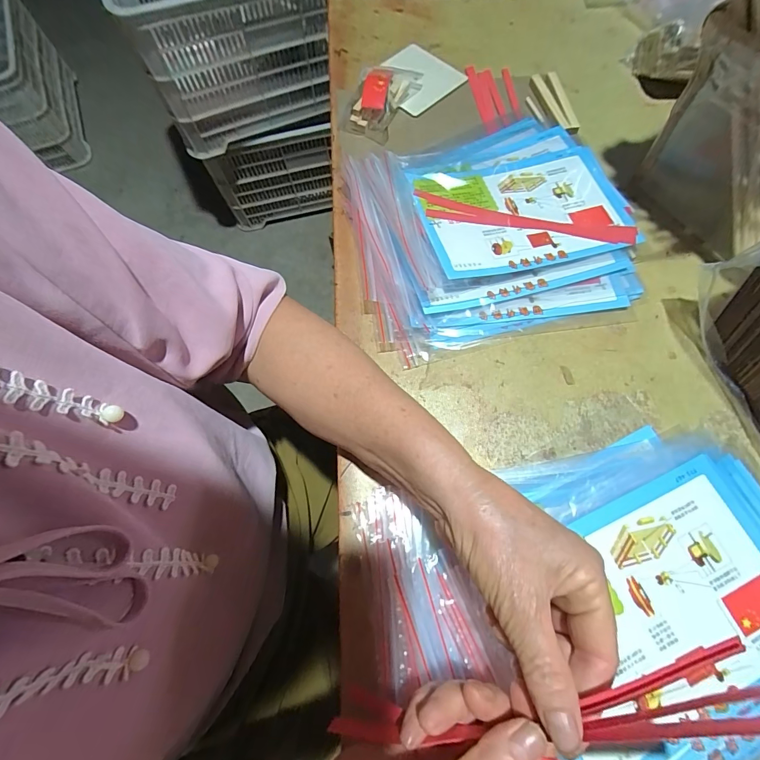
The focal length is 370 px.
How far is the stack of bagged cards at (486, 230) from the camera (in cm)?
38.2
